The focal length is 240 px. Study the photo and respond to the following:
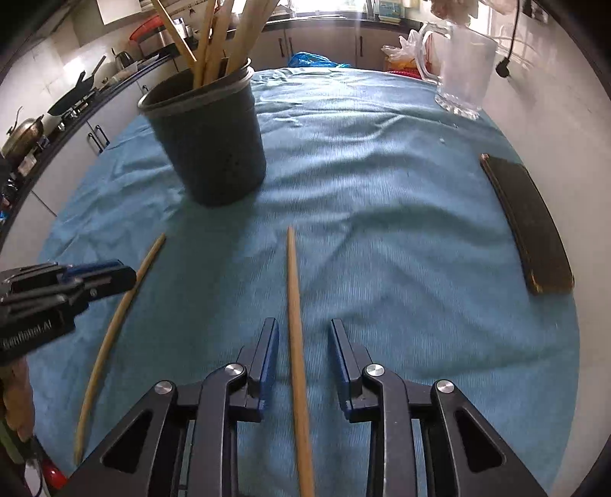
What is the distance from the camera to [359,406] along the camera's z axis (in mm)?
65

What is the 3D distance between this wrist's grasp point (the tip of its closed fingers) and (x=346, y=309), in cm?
2.7

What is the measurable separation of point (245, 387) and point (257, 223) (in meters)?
0.120

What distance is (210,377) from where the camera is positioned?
72 millimetres

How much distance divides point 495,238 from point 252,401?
0.205 meters

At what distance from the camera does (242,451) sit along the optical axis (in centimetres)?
9.8

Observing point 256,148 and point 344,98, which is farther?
point 344,98

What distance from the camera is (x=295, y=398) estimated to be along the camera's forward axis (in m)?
0.110

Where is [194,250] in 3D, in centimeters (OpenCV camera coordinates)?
(-7.9, -1.0, 16.2)

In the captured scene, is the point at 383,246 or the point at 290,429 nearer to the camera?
the point at 290,429

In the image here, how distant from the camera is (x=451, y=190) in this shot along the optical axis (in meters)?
0.169

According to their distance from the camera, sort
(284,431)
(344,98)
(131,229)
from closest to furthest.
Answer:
(284,431) → (131,229) → (344,98)

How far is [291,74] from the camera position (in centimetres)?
32.4

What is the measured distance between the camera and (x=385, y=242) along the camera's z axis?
151 millimetres

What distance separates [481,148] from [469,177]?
0.272 feet

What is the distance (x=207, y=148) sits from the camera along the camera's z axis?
0.425 ft

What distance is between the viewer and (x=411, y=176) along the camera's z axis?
17.8 centimetres

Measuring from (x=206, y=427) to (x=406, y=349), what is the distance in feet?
0.364

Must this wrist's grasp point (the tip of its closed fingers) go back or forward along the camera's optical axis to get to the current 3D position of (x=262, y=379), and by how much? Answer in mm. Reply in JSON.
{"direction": "back", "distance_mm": 54}

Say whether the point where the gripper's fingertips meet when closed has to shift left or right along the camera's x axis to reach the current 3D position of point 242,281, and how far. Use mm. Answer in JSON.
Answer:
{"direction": "left", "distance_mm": 39}

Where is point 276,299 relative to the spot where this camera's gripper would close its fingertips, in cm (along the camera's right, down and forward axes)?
(-1.6, -1.5, 1.1)

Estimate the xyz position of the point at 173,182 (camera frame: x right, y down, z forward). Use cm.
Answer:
(-13.0, -8.3, 20.3)

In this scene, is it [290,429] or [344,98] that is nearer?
[290,429]

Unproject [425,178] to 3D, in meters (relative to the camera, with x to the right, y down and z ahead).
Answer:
(0.109, -0.076, 0.176)

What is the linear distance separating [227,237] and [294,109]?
19.6cm

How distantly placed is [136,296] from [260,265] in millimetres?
105

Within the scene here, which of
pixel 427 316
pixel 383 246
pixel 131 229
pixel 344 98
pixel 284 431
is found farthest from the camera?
pixel 344 98
